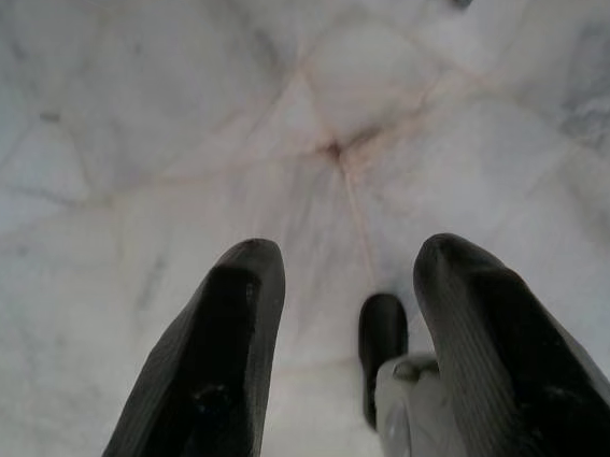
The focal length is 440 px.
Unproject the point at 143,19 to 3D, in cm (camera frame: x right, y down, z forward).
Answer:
(-29.4, -38.1, 79.6)

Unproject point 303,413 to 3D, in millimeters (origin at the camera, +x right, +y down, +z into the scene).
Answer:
(-1, 275, 649)

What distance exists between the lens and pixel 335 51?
0.701m

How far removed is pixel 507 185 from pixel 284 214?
1.139ft

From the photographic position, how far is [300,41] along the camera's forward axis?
709mm

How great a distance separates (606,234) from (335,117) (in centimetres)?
45.3

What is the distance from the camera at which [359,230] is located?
0.669 m

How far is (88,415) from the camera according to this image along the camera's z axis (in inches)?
27.27

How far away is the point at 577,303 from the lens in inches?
25.20

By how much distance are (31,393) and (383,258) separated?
0.595 metres

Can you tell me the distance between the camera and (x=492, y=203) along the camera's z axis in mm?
659

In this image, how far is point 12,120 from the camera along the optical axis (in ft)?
2.570

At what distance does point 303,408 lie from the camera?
650 millimetres

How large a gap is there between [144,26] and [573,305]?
2.821 feet

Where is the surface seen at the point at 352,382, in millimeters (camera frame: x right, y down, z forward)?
(71, 229, 648)

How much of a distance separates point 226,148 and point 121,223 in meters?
0.207

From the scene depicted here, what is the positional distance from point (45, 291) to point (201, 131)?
36.0 cm

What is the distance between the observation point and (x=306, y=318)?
2.172 feet
